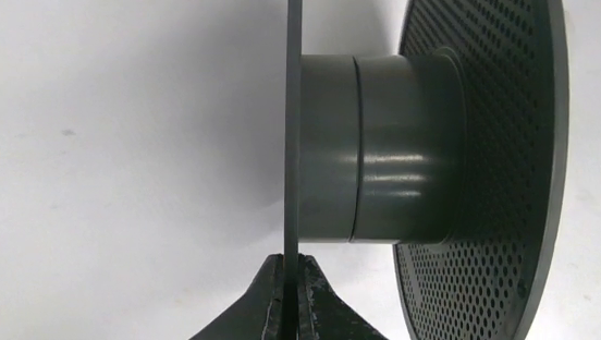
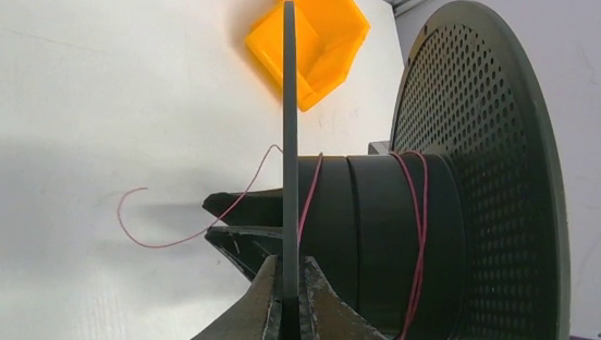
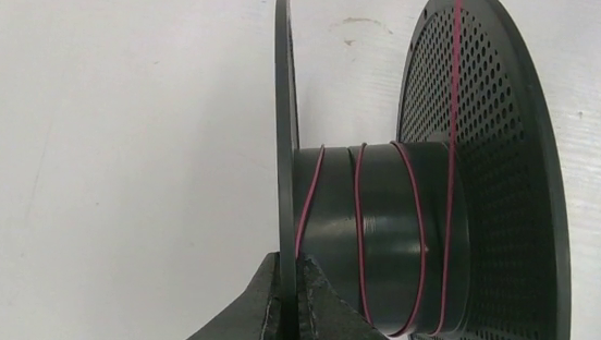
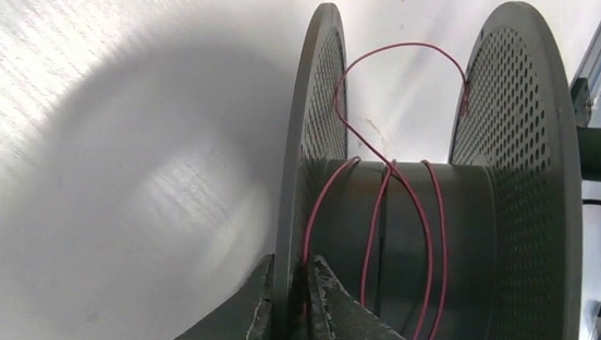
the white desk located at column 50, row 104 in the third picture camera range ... 37.2 centimeters
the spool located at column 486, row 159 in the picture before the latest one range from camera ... 14.6 centimeters
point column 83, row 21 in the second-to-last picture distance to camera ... 37.3 centimeters
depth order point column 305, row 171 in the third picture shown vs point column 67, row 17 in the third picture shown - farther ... point column 67, row 17 in the third picture shown
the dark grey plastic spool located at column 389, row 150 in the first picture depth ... 16.8 centimeters
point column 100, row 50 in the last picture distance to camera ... 18.6 centimeters
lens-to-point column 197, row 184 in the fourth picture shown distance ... 22.2 centimeters
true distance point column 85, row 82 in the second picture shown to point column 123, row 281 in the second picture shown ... 18.6 centimeters
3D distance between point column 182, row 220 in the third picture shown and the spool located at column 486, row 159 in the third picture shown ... 25.2 centimeters
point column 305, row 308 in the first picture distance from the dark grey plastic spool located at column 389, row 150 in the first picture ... 8.6 centimeters
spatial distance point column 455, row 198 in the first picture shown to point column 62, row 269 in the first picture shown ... 28.6 centimeters
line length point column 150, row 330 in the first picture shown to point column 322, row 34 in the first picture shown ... 24.2 centimeters
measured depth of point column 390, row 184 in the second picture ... 17.5 centimeters
